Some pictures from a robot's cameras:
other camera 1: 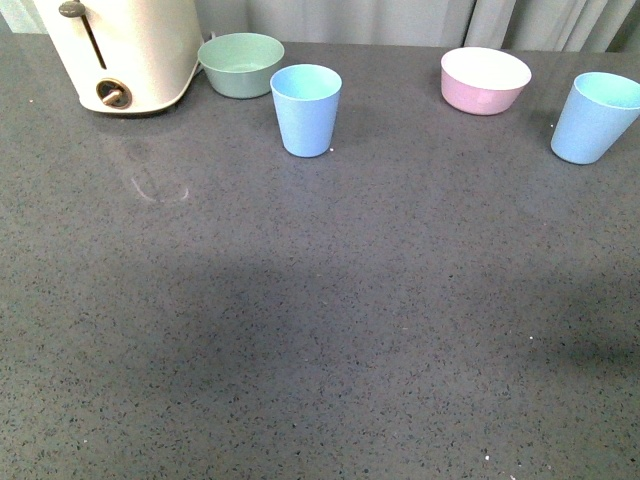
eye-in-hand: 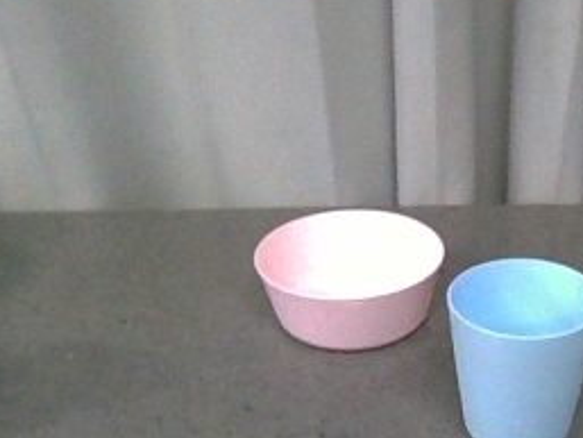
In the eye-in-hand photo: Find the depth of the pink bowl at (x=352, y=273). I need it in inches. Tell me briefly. It's 24.9 in away.
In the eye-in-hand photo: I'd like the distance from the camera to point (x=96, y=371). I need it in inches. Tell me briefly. Roughly 22.2 in.
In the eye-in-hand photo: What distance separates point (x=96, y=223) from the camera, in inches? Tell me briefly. 30.1 in.
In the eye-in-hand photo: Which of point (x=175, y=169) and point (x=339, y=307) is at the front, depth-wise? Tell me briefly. That would be point (x=339, y=307).
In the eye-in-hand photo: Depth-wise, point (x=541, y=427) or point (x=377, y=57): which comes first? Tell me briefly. Should be point (x=541, y=427).
